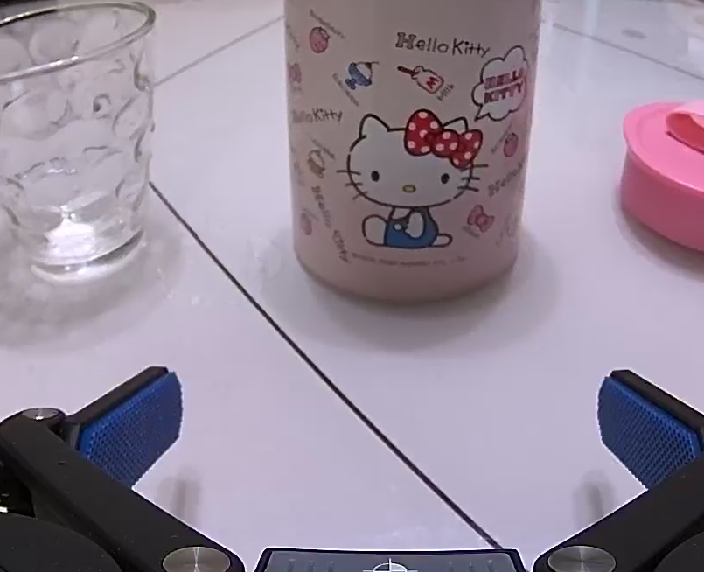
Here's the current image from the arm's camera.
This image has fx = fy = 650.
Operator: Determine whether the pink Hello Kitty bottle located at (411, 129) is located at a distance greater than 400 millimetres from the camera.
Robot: no
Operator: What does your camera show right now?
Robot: A pale pink Hello Kitty container stands on a white tiled surface between a clear glass and a bright pink lid, with my open gripper in front.
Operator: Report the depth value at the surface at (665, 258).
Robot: Estimated at 240 millimetres.
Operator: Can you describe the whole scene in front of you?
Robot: A light pink cylindrical container with a Hello Kitty design stands on a glossy white tiled surface with dark seams. To its left is a clear, dimpled drinking glass that looks empty, and to its right is a bright pink round lid. My two black gripper fingers with blue textured pads are open in the foreground.
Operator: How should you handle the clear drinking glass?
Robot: Gently, gripping its sides with light force.
